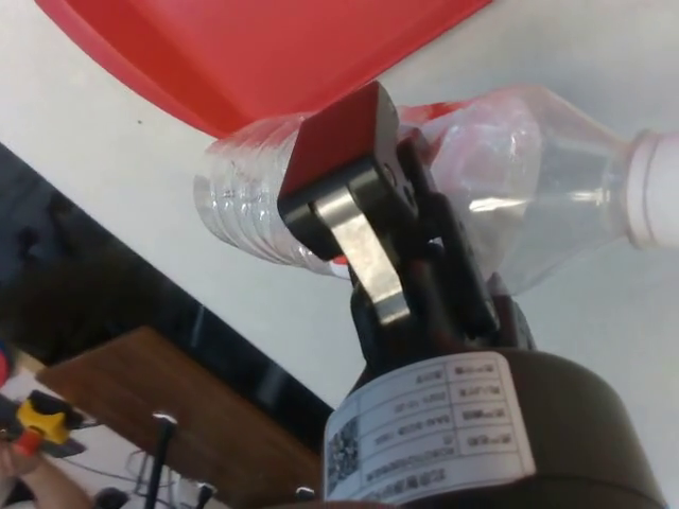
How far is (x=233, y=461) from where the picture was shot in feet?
3.556

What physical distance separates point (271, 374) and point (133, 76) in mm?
514

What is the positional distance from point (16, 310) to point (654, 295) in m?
1.609

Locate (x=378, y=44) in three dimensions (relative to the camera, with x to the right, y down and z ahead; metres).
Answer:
(0.021, -0.130, 0.378)

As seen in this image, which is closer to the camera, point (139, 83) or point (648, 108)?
point (648, 108)

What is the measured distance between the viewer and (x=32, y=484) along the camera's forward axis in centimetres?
149.4

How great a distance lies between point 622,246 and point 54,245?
1.406 metres

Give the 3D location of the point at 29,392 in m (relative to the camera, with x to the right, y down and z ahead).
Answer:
(-0.583, 0.237, 1.215)

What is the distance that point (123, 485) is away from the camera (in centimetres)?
149.8

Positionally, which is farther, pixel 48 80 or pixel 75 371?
pixel 75 371

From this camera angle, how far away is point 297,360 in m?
0.692

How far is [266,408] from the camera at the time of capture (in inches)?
36.22

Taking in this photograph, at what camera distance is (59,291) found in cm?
162.4

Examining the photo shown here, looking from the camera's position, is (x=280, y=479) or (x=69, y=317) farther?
(x=69, y=317)

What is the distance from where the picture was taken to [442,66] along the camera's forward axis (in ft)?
1.240

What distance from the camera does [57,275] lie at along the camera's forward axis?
63.55 inches

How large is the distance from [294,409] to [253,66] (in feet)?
1.976
